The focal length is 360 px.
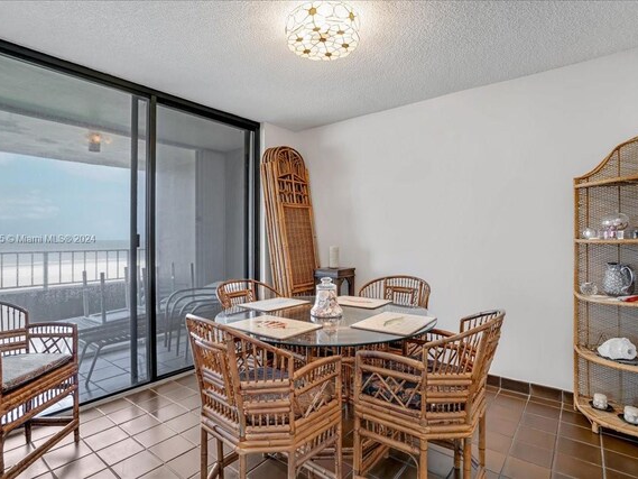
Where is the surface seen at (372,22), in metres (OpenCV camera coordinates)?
(0.32, -1.31, 2.21)

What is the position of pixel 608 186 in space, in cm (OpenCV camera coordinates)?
(204, -37, 261)

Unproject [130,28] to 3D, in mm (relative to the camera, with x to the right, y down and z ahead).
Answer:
(-1167, -1304, 2230)

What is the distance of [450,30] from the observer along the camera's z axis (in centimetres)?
231

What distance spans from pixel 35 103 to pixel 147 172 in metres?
0.88

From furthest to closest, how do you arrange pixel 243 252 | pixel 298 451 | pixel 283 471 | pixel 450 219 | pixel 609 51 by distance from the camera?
pixel 243 252, pixel 450 219, pixel 609 51, pixel 283 471, pixel 298 451

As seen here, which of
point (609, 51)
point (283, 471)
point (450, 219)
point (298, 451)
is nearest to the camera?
point (298, 451)

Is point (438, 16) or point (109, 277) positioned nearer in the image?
point (438, 16)

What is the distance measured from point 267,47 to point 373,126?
1.67m

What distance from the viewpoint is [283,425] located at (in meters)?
1.49

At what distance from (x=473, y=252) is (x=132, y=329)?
3036 mm

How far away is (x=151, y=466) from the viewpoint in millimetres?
2053

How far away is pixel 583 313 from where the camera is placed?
8.94 ft

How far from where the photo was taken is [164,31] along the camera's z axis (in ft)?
7.45

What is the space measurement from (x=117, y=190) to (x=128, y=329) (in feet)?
3.86

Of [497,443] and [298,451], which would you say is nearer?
[298,451]

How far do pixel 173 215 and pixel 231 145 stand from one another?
1.12m

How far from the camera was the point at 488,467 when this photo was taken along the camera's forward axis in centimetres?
206

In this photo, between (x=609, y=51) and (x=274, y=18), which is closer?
(x=274, y=18)

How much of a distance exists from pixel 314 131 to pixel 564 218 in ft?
9.02

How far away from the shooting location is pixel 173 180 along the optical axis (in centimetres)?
336

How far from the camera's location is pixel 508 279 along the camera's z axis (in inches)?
121

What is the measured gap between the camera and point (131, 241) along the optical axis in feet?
10.0
